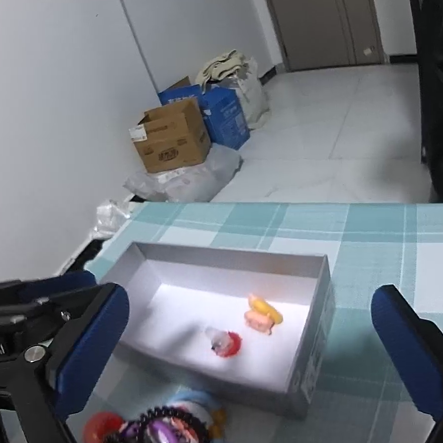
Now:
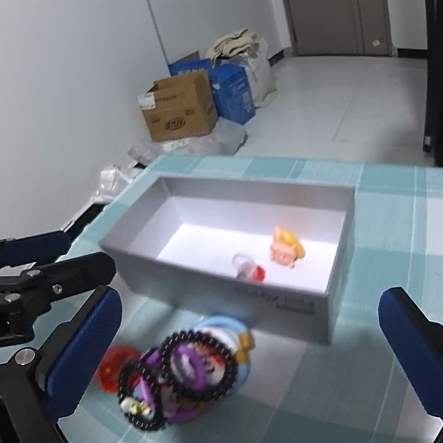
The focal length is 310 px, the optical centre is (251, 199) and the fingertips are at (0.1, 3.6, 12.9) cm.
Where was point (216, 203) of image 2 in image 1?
[191, 267]
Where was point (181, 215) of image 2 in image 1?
[159, 276]
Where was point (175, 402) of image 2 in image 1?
out of view
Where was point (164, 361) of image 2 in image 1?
[138, 439]
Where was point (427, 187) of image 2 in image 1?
[417, 229]
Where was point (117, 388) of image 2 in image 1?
out of view
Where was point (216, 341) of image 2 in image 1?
[190, 417]
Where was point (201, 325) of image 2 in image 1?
[176, 399]
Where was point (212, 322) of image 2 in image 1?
[187, 396]
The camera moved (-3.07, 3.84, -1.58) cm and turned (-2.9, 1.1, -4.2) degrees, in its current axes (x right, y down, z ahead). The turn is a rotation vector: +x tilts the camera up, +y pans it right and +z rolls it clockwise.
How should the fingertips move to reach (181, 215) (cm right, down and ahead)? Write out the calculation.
Match in image 1: (159, 276)
Lens distortion: too large to triangulate
Depth ≈ 30.8 cm
Right of the camera = (x − centre x) × depth ÷ focal length = (181 − 251) × 30.8 ÷ 310 = -7.0 cm
Down from the camera = (y − centre y) × depth ÷ focal length = (215 − 199) × 30.8 ÷ 310 = 1.6 cm
From the fingertips = (right, down, depth) − fingertips = (-7.0, 1.6, 30.8) − (0.1, 3.6, 12.9) = (-7.1, -2.0, 17.9) cm
Between the fingers? no
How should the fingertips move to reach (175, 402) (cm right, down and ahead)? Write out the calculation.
Match in image 1: out of view, so can't triangulate
Depth ≈ 15.1 cm
Right of the camera ≈ -4.5 cm
Down from the camera ≈ 12.0 cm
From the fingertips = (right, down, depth) − fingertips = (-4.5, 12.0, 15.1) − (0.1, 3.6, 12.9) = (-4.6, 8.4, 2.2) cm
Between the fingers? no
